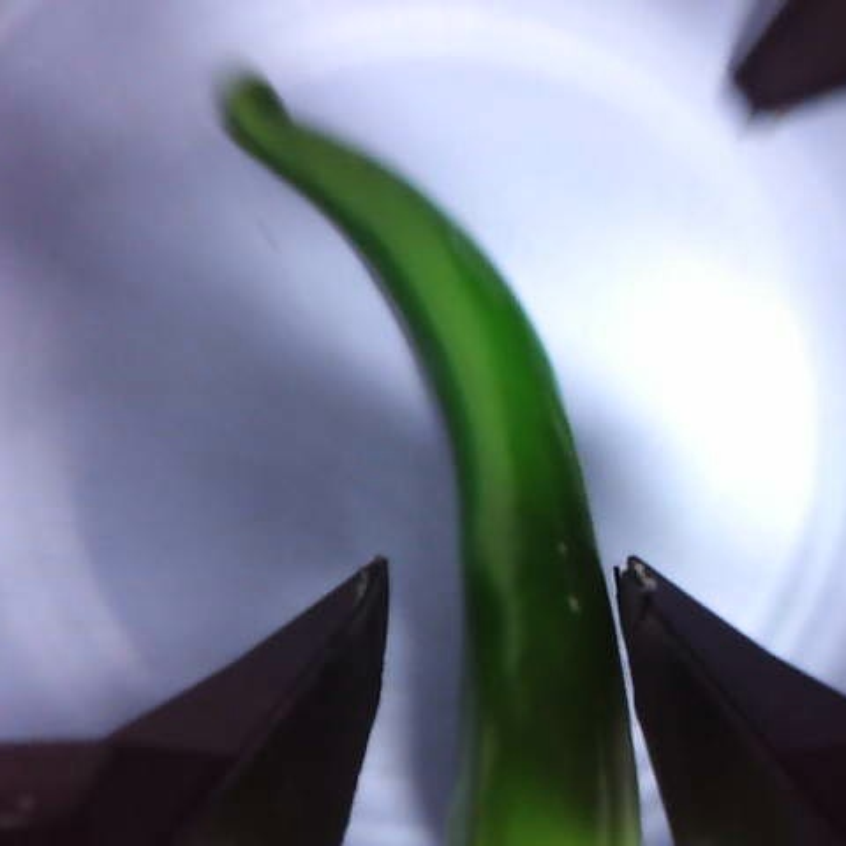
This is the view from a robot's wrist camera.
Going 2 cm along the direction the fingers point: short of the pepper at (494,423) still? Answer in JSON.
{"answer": true}

